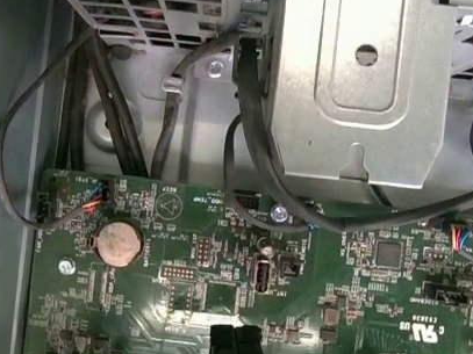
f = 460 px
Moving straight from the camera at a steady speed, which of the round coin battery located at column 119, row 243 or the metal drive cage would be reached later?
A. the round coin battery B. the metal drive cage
A.
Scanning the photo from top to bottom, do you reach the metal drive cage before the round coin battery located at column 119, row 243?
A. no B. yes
B.
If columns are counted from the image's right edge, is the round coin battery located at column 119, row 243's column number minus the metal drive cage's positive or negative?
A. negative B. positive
B.
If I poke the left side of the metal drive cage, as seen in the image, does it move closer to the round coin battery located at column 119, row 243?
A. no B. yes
A.
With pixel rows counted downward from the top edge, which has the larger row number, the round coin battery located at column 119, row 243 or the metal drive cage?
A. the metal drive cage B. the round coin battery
B.
